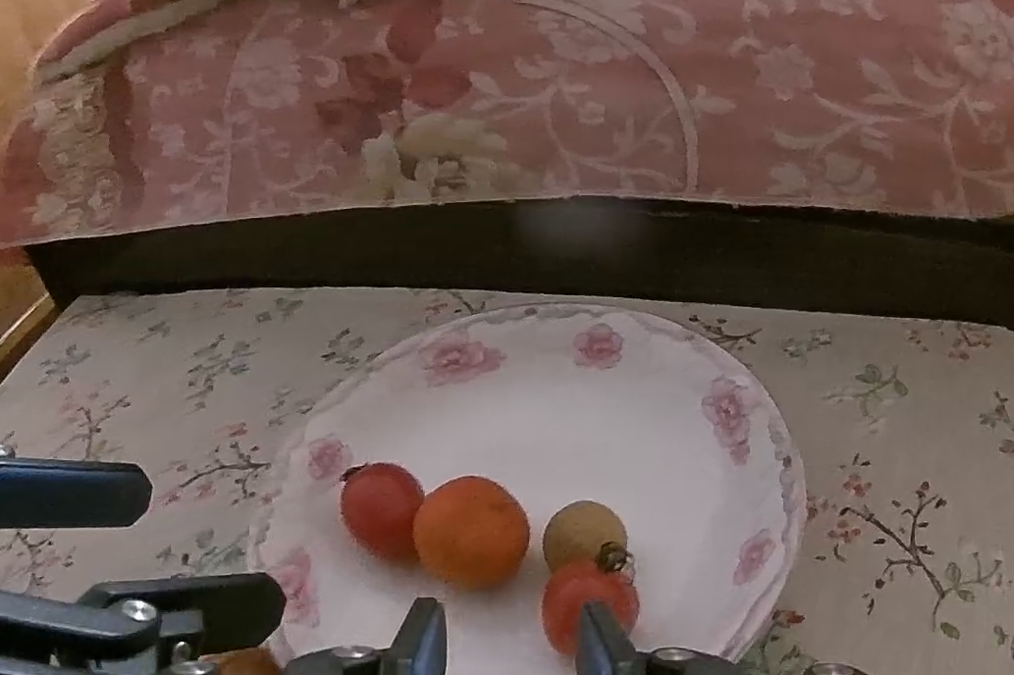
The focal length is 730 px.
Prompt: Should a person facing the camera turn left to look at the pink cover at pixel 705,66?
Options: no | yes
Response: yes

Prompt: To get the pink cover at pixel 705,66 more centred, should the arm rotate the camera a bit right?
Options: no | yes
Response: yes

